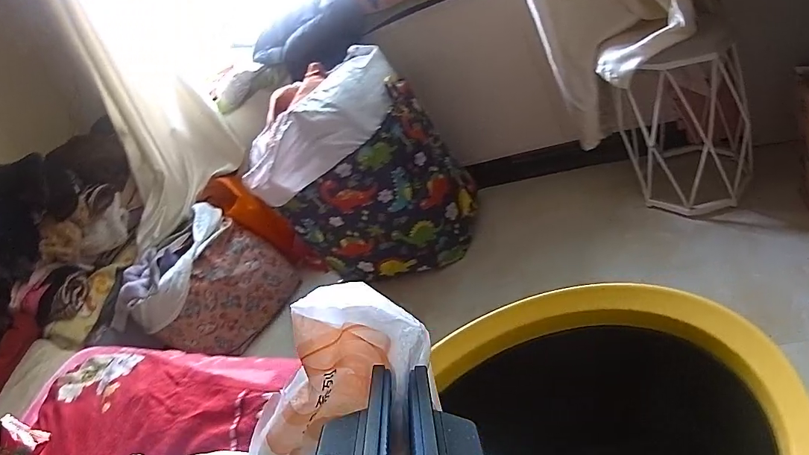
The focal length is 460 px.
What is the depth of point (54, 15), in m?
1.307
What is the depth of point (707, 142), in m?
0.817
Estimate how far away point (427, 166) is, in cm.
121.2
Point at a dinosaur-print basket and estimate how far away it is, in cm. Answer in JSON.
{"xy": [395, 209], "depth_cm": 118.9}
